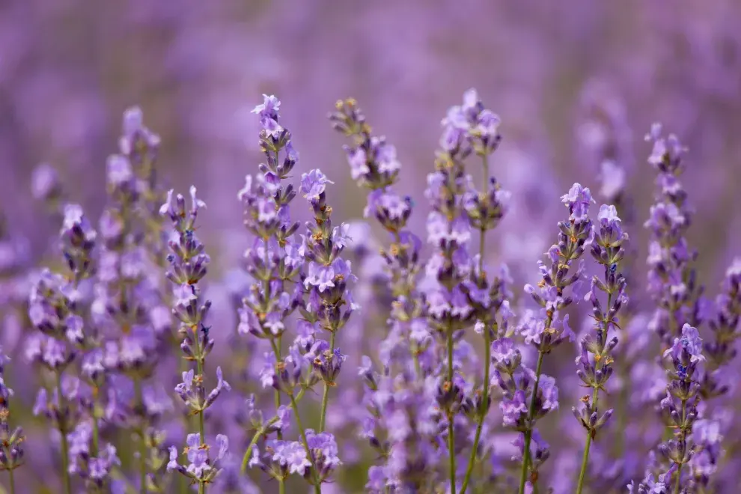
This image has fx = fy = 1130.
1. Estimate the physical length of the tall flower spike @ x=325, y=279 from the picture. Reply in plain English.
Probably 7.5 cm.
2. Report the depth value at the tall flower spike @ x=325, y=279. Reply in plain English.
It's 32.2 cm away.
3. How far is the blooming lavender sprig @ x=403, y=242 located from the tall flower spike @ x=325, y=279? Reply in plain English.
Estimated: 3.2 cm.
